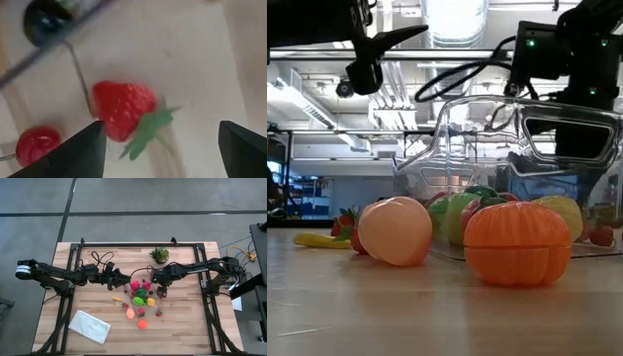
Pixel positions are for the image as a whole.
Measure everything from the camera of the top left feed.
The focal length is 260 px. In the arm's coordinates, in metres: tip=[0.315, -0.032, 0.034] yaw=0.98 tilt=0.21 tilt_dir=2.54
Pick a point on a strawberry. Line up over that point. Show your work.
Strawberry: pixel (123, 109)
Where the gripper would land: (162, 109)
Error right in the picture ≈ -0.021 m
Error up in the picture ≈ 0.005 m
Picture right, in the arm's axes = (cos(yaw), sin(yaw)) = (cos(0.98), sin(0.98)) = (0.557, 0.830)
Picture up, in the arm's axes = (-sin(yaw), cos(yaw)) = (-0.830, 0.557)
Move = error right × picture right + error up × picture up = -0.021 × (0.557, 0.830) + 0.005 × (-0.830, 0.557) = (-0.016, -0.015) m
New position = tip + move = (0.315, -0.032) + (-0.016, -0.015) = (0.299, -0.047) m
Length of the move = √((-0.016)² + (-0.015)²) = 0.022 m
Lined up to begin with (within 0.02 m)? 0.022 ≥ 0.02, so no
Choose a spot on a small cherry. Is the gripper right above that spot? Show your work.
Small cherry: pixel (37, 144)
Where the gripper would land: (162, 109)
Error right in the picture ≈ -0.066 m
Error up in the picture ≈ -0.015 m
Picture right, in the arm's axes = (cos(yaw), sin(yaw)) = (cos(0.98), sin(0.98)) = (0.557, 0.830)
Picture up, in the arm's axes = (-sin(yaw), cos(yaw)) = (-0.830, 0.557)
Move = error right × picture right + error up × picture up = -0.066 × (0.557, 0.830) + (-0.015) × (-0.830, 0.557) = (-0.024, -0.063) m
New position = tip + move = (0.315, -0.032) + (-0.024, -0.063) = (0.291, -0.095) m
Length of the move = √((-0.024)² + (-0.063)²) = 0.067 m
Lined up (within 0.02 m)? 0.067 ≥ 0.02, so no
